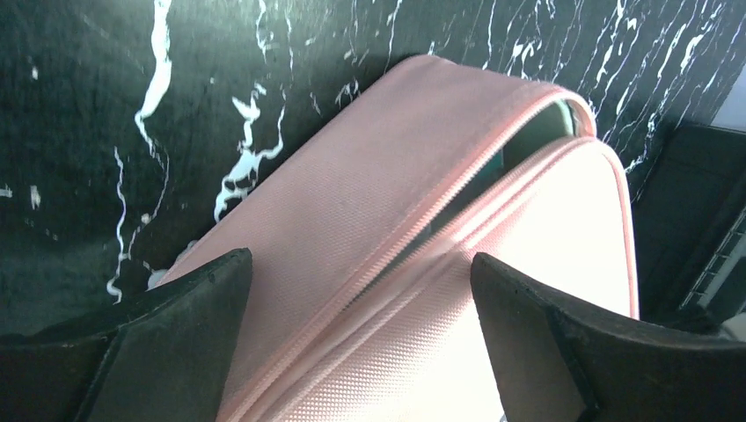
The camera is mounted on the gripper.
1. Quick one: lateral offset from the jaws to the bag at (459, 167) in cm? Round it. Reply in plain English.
The off-center distance of the bag at (459, 167) from the gripper centerline is 4 centimeters to the right.
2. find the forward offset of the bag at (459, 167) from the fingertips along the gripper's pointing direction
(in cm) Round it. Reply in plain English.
The along-axis distance from the fingertips to the bag at (459, 167) works out to 2 centimeters.
